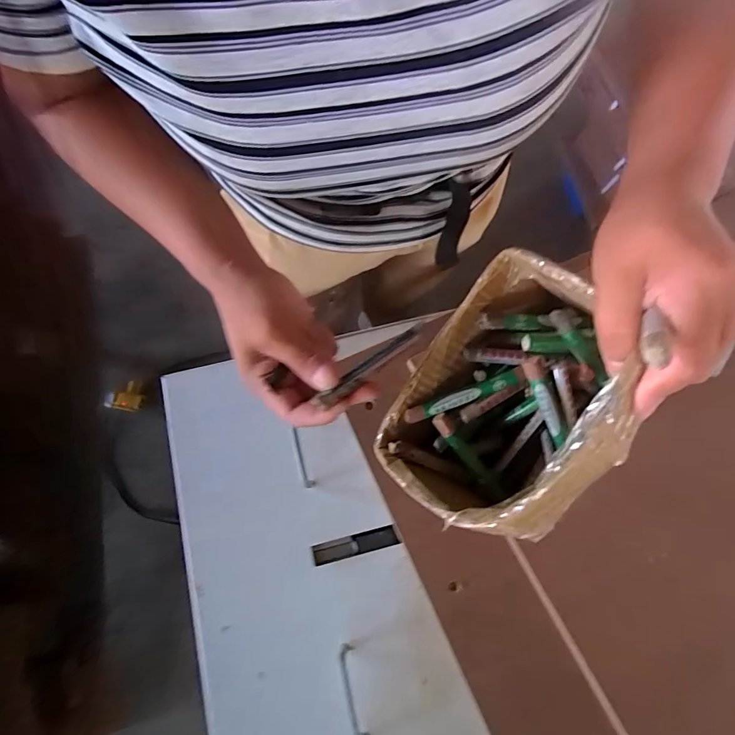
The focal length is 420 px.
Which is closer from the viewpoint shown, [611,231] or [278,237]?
[611,231]

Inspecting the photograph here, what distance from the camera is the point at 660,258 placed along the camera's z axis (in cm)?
21.6

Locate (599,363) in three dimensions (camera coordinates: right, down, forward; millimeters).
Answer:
(182, -3, 328)

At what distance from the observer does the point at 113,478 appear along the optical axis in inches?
44.50

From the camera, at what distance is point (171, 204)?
1.084 ft

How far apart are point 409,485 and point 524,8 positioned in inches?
11.16

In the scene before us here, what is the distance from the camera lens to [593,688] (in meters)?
0.435

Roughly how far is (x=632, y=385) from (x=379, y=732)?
0.454m

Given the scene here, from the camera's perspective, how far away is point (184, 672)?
1023 mm

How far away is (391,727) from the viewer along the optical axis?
45.3cm

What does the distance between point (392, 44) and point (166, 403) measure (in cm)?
46.4

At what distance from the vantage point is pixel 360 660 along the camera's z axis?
1.520ft

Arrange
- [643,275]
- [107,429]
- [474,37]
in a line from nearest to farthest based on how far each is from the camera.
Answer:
[474,37]
[643,275]
[107,429]

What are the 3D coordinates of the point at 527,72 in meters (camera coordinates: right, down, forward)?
(0.081, -0.150, 0.213)

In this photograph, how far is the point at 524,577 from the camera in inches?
18.27

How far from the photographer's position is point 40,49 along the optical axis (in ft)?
0.799

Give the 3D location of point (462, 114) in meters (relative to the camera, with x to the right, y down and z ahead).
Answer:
(0.052, -0.138, 0.229)

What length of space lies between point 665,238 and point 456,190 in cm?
21.6

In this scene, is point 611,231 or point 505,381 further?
point 505,381

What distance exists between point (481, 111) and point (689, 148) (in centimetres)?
13.1

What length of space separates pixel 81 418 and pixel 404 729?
961mm

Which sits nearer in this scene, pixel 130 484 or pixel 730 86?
pixel 730 86

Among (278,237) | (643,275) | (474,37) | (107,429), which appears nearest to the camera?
(474,37)
